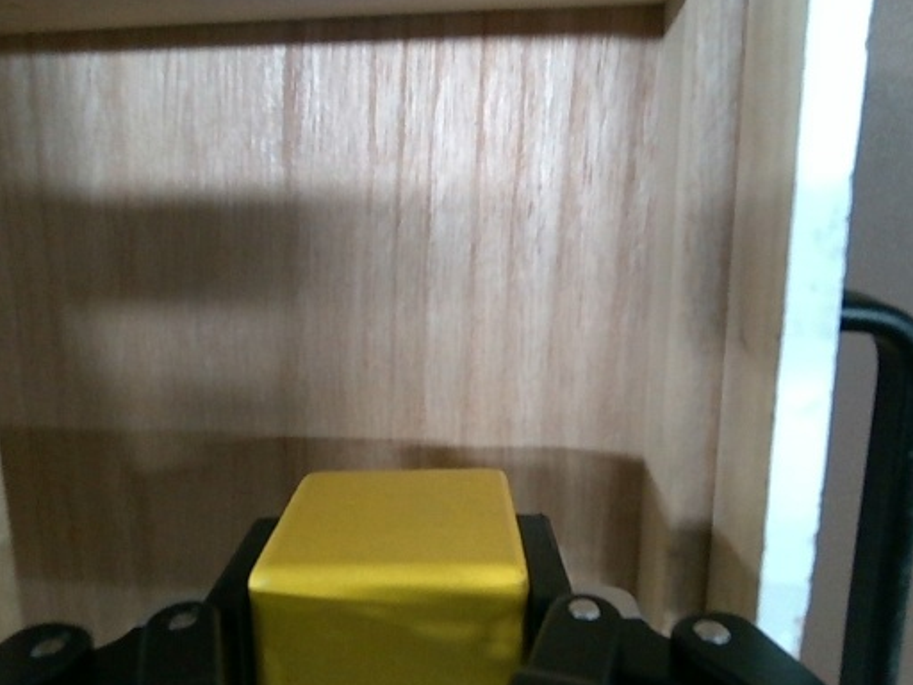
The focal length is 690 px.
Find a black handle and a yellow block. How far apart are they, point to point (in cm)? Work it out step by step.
Black handle: at (892, 473), depth ≈ 14.5 cm
Yellow block: at (391, 598), depth ≈ 11.5 cm
Gap across the image ≈ 10.5 cm
Depth gap = 14.5 − 11.5 = 3.0 cm
Distance = √(gap across the image² + depth gap²) = √(10.5² + 3.0²) = 10.9 cm
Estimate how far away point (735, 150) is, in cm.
12.9
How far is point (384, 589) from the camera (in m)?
0.115
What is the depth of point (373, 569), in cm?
11.7
